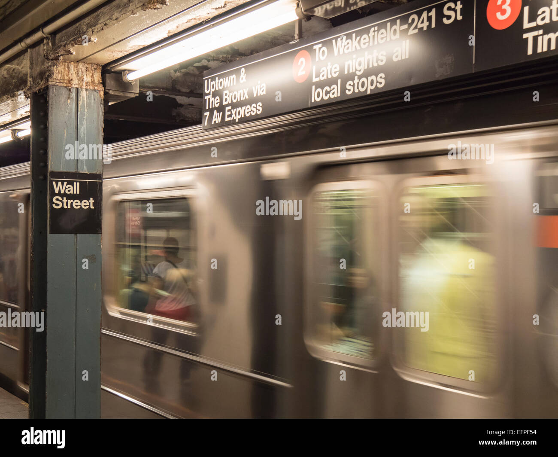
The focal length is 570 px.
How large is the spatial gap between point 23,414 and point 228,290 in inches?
142

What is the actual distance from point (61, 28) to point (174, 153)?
1177mm

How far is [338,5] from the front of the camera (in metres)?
2.48

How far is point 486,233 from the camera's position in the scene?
2.51 metres

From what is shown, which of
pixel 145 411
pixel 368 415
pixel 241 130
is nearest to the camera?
pixel 368 415

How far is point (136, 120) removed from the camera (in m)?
8.30

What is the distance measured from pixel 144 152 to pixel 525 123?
10.3 feet

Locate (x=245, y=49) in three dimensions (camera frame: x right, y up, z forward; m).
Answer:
(-0.34, 1.81, 5.83)

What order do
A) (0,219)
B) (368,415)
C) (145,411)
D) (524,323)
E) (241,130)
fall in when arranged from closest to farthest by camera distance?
(524,323) < (368,415) < (241,130) < (145,411) < (0,219)

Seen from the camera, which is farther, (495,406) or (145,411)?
(145,411)

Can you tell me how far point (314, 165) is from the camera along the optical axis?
3.28 metres

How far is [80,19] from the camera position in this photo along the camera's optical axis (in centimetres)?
339

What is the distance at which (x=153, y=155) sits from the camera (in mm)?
4586

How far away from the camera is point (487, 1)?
7.07ft

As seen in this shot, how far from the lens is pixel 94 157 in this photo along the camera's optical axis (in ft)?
12.2

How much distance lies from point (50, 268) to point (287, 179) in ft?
5.13

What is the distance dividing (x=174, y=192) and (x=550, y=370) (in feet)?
9.43

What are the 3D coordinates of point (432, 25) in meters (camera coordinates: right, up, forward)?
(0.62, 0.83, 2.34)

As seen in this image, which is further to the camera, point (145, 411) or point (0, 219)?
point (0, 219)

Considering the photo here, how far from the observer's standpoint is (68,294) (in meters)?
3.62

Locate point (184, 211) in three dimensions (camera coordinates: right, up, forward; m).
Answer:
(-0.68, 0.12, 4.16)

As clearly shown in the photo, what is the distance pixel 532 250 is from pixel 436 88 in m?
0.88
